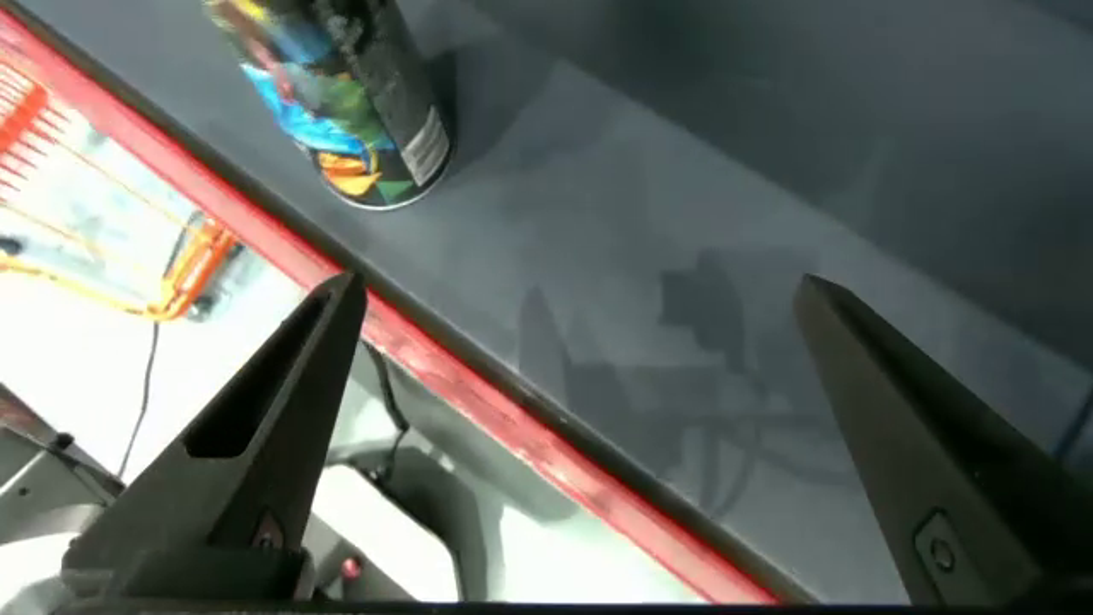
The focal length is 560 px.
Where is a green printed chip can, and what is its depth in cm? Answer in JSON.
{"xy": [357, 103], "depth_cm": 21.2}
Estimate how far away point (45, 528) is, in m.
0.354
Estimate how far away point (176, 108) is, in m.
0.302
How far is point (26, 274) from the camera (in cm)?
130.5
